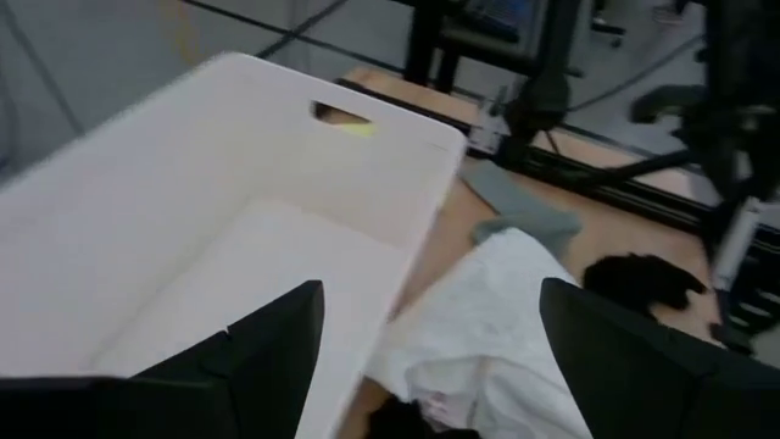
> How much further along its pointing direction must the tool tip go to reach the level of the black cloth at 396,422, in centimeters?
Something like 20.8 centimeters.
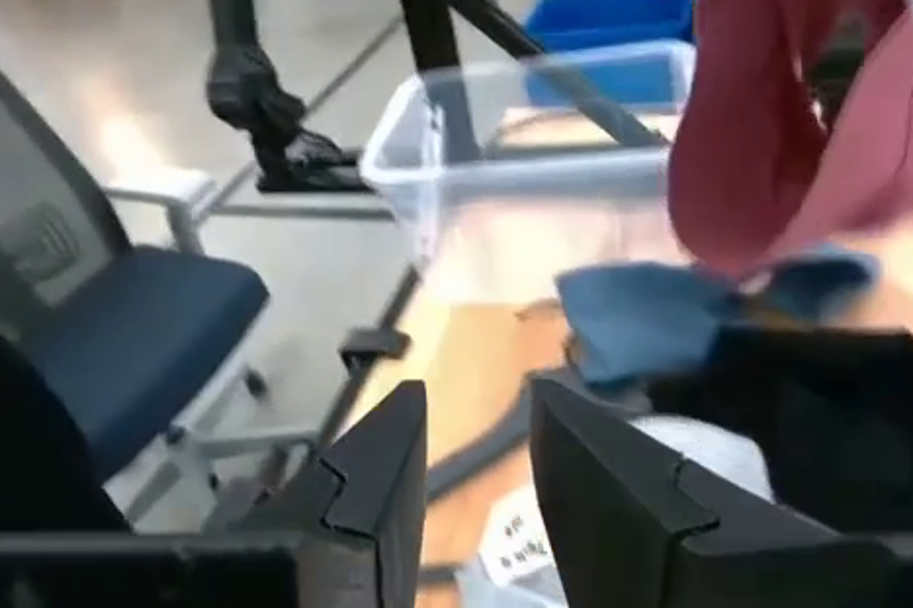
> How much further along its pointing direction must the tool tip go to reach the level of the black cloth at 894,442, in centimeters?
Something like 18.2 centimeters.
